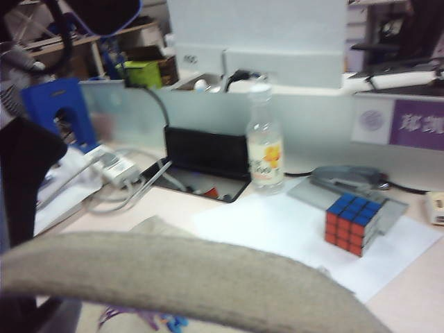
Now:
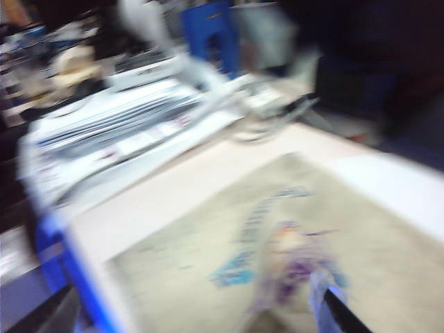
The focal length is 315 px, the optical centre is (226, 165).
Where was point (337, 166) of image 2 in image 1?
[192, 222]
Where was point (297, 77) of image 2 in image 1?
[152, 143]
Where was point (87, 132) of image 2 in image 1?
out of view
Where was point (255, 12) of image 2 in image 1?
[104, 88]
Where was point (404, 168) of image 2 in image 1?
[245, 214]
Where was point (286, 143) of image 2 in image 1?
[146, 208]
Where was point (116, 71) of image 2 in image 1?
out of view
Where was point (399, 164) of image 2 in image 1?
[241, 210]
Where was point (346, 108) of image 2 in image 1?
[197, 167]
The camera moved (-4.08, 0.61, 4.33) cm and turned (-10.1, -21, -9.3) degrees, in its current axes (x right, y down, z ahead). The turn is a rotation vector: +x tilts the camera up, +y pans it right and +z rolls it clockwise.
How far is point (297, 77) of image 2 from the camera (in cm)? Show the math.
Same point in image 1: (152, 143)
Lens distortion: small
With the camera's turn undone = (152, 143) rotated by (10.1, 21, 9.3) degrees = (278, 84)
Parallax in x = 278 - 297 = -19 px
Pixels from centre = 278 - 226 = 52 px
Depth = (focal length * move right - pixels from centre * move ahead) / parallax = (315 * (-4.08) - 52 * 4.33) / (-19) = (-1285.2 - 225.16) / (-19) = -1510.36 / (-19) = 79.5 cm
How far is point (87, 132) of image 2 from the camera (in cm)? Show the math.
Same point in image 1: out of view, so can't triangulate
Depth: about 65.3 cm
